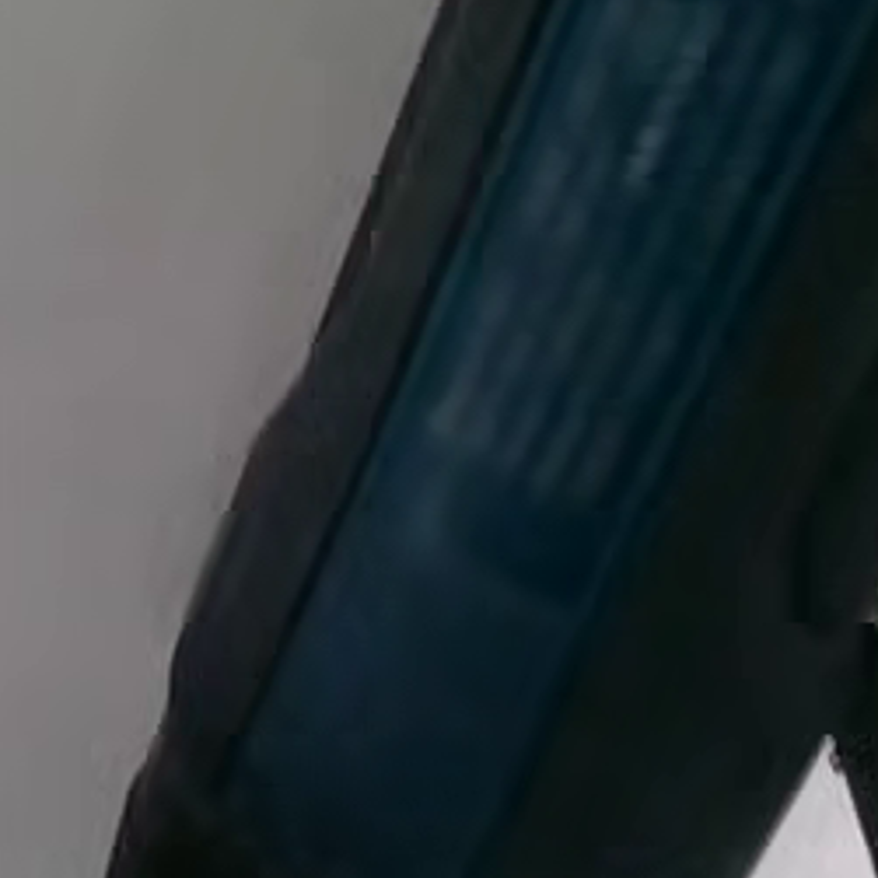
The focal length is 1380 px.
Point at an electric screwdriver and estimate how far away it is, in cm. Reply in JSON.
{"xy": [823, 8], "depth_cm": 6.2}
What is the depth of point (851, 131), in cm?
6.4
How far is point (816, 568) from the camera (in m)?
0.072
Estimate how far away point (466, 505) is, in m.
0.071
